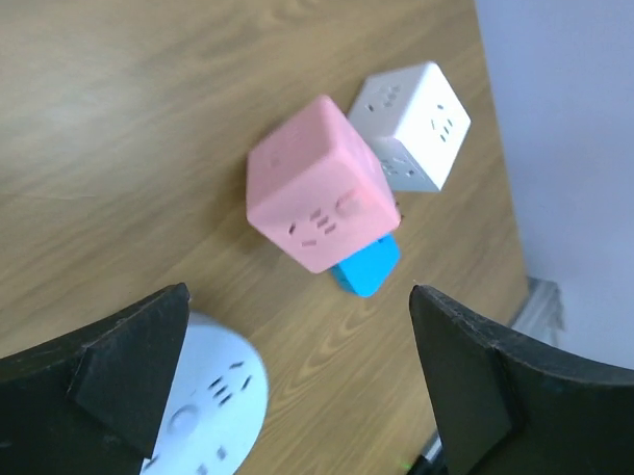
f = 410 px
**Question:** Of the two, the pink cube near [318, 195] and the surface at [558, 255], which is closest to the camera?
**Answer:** The pink cube near [318, 195].

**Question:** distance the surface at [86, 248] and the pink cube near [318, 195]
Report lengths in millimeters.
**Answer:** 112 mm.

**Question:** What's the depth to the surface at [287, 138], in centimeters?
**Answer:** 21.0 cm.

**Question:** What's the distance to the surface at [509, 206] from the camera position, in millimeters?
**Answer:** 463 mm.

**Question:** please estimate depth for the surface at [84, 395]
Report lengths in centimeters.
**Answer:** 8.2 cm.

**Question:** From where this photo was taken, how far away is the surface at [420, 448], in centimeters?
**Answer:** 40.3 cm.

